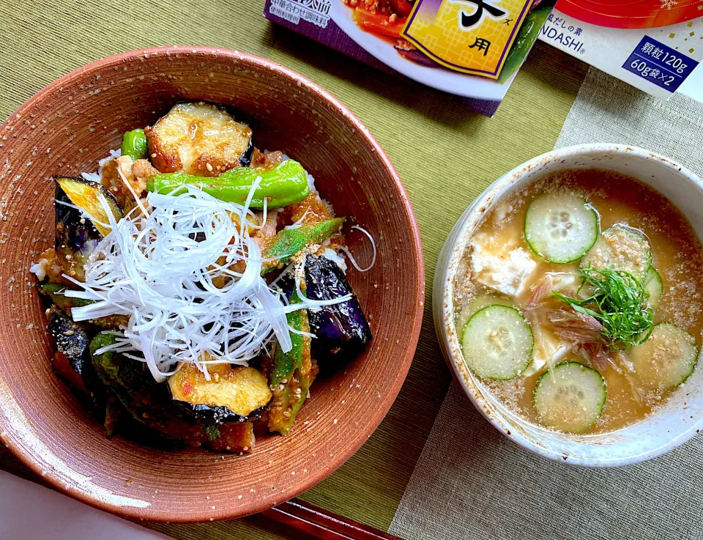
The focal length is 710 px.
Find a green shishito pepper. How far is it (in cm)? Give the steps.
Location: (240, 185)
Opposite edges: (146, 185), (309, 187)
Size in pixels = sqrt((309 - 146)^2 + (187 - 185)^2) = 163 px
Actual size ≈ 7.1 cm
Distance from the camera = focal length * actual size / size in pixels = 710 * 7.1 / 163 = 30.9 cm
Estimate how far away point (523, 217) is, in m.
0.339
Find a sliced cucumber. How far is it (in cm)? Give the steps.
Location: (497, 343)
Opposite edges: (496, 305), (499, 378)
Size in pixels = sqrt((499 - 496)^2 + (378 - 305)^2) = 73 px
Actual size ≈ 3.4 cm
Distance from the camera = focal length * actual size / size in pixels = 710 * 3.4 / 73 = 33.1 cm
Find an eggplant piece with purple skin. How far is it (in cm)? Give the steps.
Location: (335, 318)
Opposite edges: (318, 256), (345, 359)
Size in pixels = sqrt((345 - 318)^2 + (359 - 256)^2) = 106 px
Actual size ≈ 4.6 cm
Distance from the camera = focal length * actual size / size in pixels = 710 * 4.6 / 106 = 30.8 cm
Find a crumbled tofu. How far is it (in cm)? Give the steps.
Location: (501, 269)
Opposite edges: (471, 261), (529, 274)
Size in pixels = sqrt((529 - 471)^2 + (274 - 261)^2) = 59 px
Actual size ≈ 2.8 cm
Distance from the camera = focal length * actual size / size in pixels = 710 * 2.8 / 59 = 33.7 cm
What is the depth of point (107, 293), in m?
0.296
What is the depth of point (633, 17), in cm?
37.4
